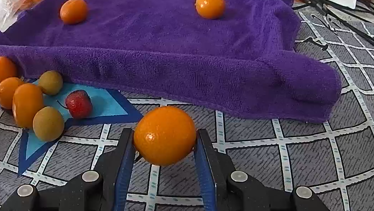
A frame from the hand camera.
Depth estimate for the smaller orange near column 164, row 135, please. I need it in inches. -> Around 4 inches.
Quick one: is the smaller orange near column 164, row 135 under 0.6 inches wide? -> No.
